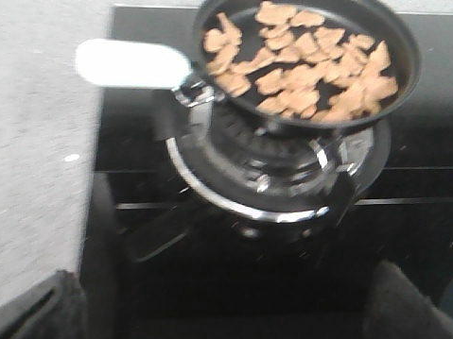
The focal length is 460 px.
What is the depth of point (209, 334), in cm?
29.6
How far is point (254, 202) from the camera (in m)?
0.34
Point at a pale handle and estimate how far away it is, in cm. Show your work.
Pixel: (110, 63)
Edge pixels: (76, 60), (191, 70)
Apparent size = sqrt((191 - 76)**2 + (70 - 60)**2) = 115 px
Actual size ~ 6.6 cm
Distance = focal length * actual size / apparent size = 460 * 6.6 / 115 = 26.4 cm
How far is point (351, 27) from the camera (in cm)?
37.5
